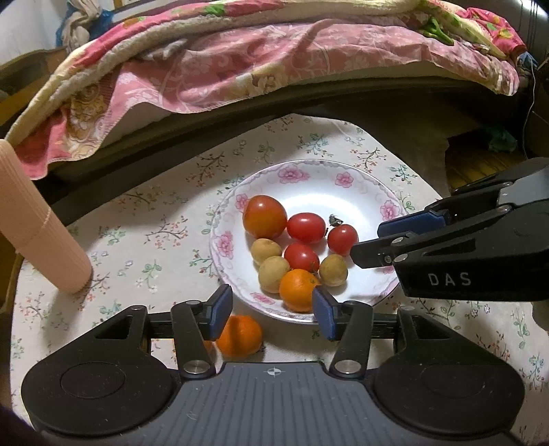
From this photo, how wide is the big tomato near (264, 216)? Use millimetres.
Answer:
40 millimetres
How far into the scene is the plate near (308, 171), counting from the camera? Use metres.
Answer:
Depth: 0.279 metres.
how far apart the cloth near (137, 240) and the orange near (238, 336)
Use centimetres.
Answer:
Looks like 18.2 centimetres.
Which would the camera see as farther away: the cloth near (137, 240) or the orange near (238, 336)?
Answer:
The farther one is the cloth.
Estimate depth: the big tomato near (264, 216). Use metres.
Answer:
Around 0.224 metres.
